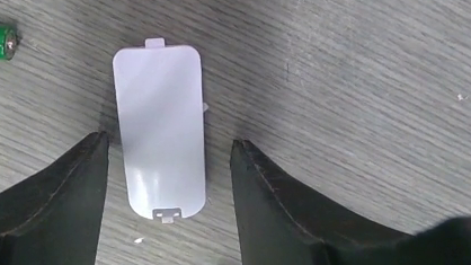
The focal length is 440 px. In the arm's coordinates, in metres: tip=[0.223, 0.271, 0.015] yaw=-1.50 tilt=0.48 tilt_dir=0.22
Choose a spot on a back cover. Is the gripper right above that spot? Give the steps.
Back cover: pixel (160, 118)
Going straight down, the gripper lands at: (168, 144)
Gap right in the image ~ -0.003 m
Gap up in the image ~ 0.009 m
Image right, in the arm's axes = (cos(yaw), sin(yaw)) = (cos(-1.50), sin(-1.50)) = (0.071, -0.997)
Image up, in the arm's axes = (-sin(yaw), cos(yaw)) = (0.997, 0.071)
Move = gap right * image right + gap up * image up = -0.003 * (0.071, -0.997) + 0.009 * (0.997, 0.071) = (0.009, 0.004) m
New position = tip + move = (0.223, 0.271) + (0.009, 0.004) = (0.232, 0.275) m
Length of the move = sqrt(0.009**2 + 0.004**2) = 0.010 m
Lined up (within 0.02 m)? 0.010 < 0.02, so yes
